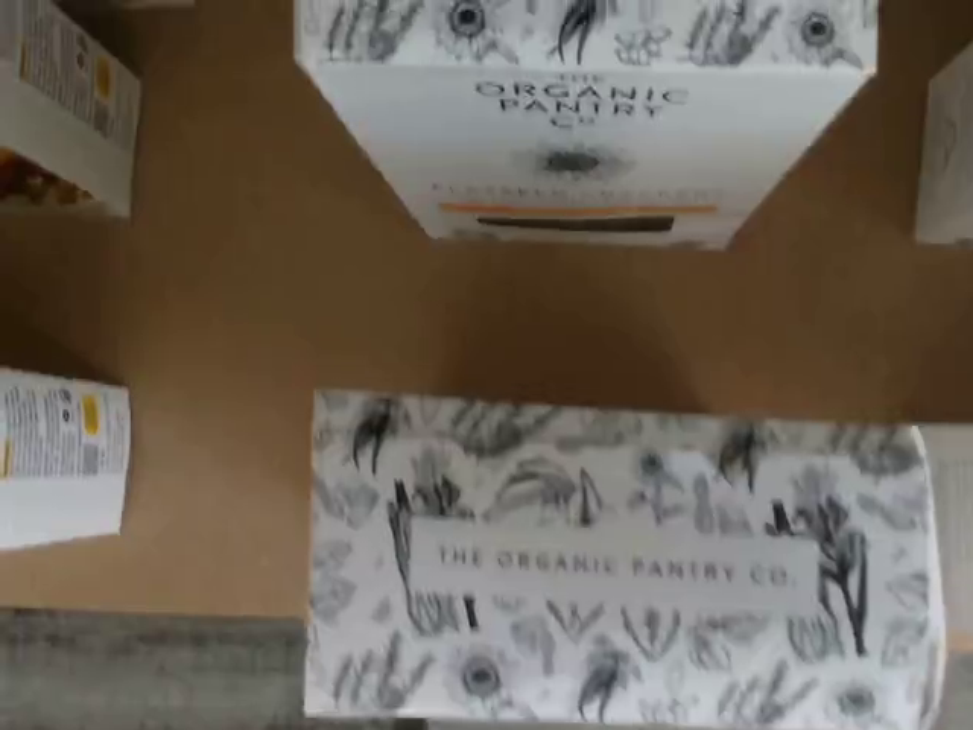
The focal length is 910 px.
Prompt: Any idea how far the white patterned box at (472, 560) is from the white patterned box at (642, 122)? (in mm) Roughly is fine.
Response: 115mm

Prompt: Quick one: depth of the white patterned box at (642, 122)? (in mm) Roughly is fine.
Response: 224mm

